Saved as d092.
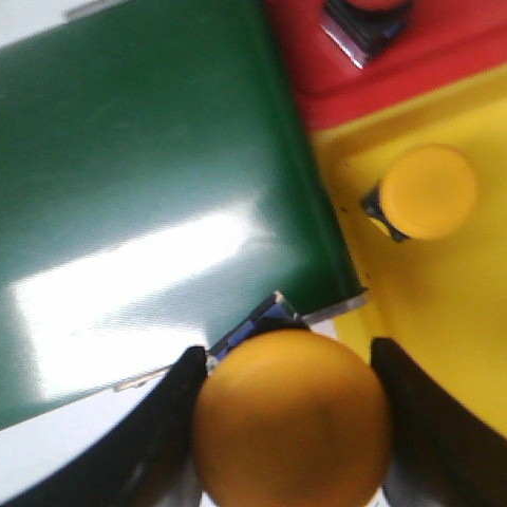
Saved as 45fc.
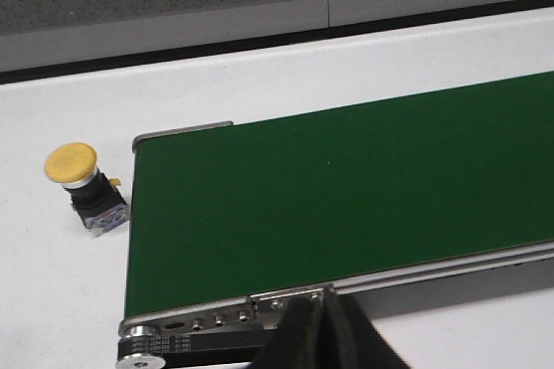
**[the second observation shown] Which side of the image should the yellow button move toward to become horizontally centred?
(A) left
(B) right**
B

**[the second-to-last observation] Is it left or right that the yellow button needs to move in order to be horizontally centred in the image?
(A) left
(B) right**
A

